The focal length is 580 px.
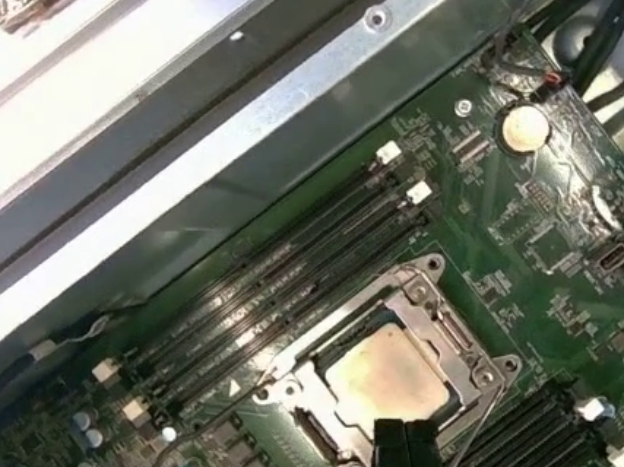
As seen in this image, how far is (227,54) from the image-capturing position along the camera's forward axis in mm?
105

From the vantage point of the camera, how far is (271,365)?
256mm

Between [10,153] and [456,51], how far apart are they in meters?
0.215

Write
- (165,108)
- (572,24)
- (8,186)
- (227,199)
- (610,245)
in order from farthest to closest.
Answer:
1. (8,186)
2. (572,24)
3. (610,245)
4. (227,199)
5. (165,108)

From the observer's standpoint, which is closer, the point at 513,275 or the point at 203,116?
the point at 203,116

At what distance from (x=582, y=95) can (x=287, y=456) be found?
0.689ft

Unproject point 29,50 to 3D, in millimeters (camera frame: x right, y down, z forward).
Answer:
(-135, -89, 290)

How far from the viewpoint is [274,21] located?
0.104m

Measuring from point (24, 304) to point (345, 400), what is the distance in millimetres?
163

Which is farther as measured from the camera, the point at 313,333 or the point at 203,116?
the point at 313,333

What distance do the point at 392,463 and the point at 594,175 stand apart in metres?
0.175

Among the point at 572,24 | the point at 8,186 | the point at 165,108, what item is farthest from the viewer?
the point at 8,186

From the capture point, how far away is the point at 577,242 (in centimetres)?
24.4

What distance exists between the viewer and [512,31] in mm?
237

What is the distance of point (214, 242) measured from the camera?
253 millimetres

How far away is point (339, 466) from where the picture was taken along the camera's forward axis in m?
0.250

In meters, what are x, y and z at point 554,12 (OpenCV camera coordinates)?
(0.113, -0.103, 0.257)

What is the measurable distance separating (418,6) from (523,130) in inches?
6.09

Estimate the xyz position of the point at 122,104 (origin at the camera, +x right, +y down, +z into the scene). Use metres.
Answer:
(-0.091, -0.063, 0.290)

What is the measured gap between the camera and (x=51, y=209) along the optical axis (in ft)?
0.357

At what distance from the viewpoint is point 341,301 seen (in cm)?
25.3

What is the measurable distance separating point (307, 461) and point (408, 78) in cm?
16.8

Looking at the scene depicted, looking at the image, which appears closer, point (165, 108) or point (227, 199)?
point (165, 108)
